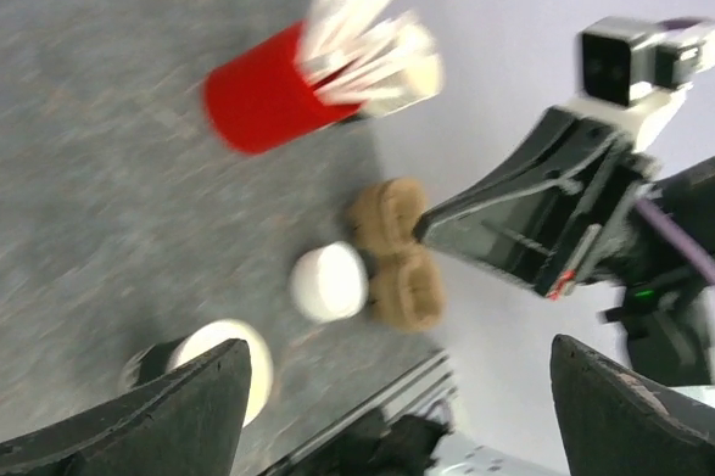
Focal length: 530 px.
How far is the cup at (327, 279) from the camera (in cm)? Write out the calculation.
True span ≈ 8.7 cm
Edge pixels: (318, 249), (340, 318)
Span in the image = √((340 - 318)² + (318 - 249)²) = 72 px
Distance from the camera = focal length × true span / span in the image = 530 × 8.7 / 72 = 64.0 cm
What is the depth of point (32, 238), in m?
0.418
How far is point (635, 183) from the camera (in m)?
0.286
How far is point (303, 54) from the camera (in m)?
0.499
